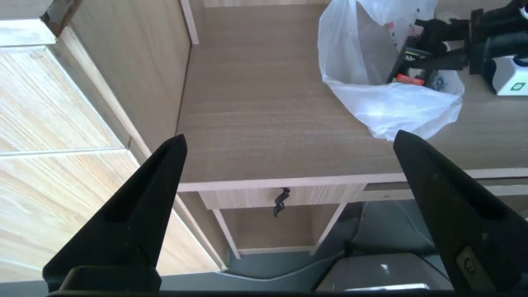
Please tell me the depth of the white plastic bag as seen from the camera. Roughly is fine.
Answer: 22 in
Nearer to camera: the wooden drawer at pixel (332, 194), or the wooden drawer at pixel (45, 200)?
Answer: the wooden drawer at pixel (45, 200)
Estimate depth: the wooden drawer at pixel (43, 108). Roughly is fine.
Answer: 10 in
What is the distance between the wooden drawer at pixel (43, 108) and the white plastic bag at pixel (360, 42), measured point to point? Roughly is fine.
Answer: 21 in
